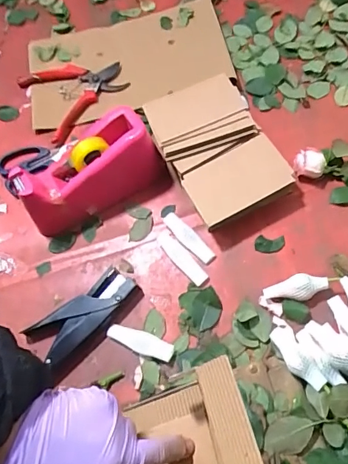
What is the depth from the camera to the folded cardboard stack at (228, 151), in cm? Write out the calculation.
Edge pixels: (180, 89), (255, 206)
Physical span across the line of sight ≈ 20.9 cm
Span in pixels = √((255 − 180)² + (206 − 89)²) = 139 px
Focal length ≈ 420 px
Distance from the camera = focal length × physical span ÷ span in pixels = 420 × 20.9 ÷ 139 = 63.2 cm
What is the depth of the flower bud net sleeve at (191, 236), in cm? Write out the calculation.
Edge pixels: (166, 215), (211, 261)
Physical span across the line of sight ≈ 9.3 cm
Span in pixels = √((211 − 166)² + (261 − 215)²) = 64 px
Distance from the camera = focal length × physical span ÷ span in pixels = 420 × 9.3 ÷ 64 = 61.0 cm
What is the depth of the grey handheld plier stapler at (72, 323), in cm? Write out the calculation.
Edge pixels: (45, 358), (137, 286)
Physical span across the line of sight ≈ 15.3 cm
Span in pixels = √((137 − 45)² + (358 − 286)²) = 117 px
Distance from the camera = focal length × physical span ÷ span in pixels = 420 × 15.3 ÷ 117 = 54.9 cm
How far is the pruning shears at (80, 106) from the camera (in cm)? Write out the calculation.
Edge pixels: (18, 81), (129, 85)
Physical span across the line of sight ≈ 18.8 cm
Span in pixels = √((129 − 18)² + (85 − 81)²) = 111 px
Distance from the camera = focal length × physical span ÷ span in pixels = 420 × 18.8 ÷ 111 = 71.1 cm
